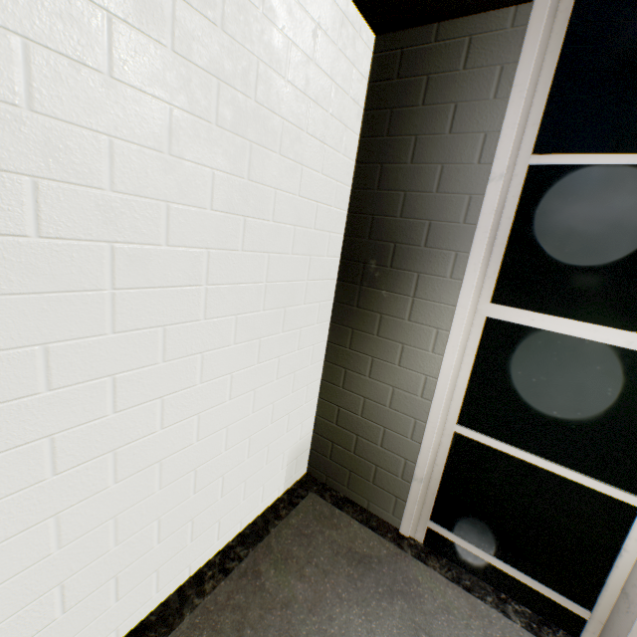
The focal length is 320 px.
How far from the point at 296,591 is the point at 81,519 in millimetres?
1324

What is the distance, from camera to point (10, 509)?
105 centimetres

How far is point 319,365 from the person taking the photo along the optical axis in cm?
259

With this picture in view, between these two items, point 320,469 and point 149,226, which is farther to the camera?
point 320,469

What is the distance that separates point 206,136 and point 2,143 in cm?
65

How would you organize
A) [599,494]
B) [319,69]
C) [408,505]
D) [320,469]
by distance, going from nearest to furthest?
[319,69] < [599,494] < [408,505] < [320,469]

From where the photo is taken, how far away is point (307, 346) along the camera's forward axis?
7.70 feet

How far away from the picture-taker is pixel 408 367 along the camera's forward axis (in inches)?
87.7

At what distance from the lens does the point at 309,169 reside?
186 cm

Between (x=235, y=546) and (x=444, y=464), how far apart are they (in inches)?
61.4

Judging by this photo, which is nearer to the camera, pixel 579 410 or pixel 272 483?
pixel 579 410

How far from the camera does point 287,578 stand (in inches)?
77.2

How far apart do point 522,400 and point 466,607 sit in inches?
51.5

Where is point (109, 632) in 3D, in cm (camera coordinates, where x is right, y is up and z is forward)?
(-99, -149, 151)

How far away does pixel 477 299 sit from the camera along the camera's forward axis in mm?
2039

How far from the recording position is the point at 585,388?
1.85 meters

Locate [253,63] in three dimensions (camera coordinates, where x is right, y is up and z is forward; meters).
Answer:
(-0.28, 1.11, 1.38)

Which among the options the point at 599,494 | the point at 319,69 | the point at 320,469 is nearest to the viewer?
the point at 319,69

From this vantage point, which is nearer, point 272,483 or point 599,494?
point 599,494

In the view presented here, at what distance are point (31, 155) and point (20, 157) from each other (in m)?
0.03

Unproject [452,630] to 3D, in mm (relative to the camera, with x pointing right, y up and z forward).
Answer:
(764, -1781, 1818)

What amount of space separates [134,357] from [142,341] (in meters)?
0.07

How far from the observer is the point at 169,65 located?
1111mm
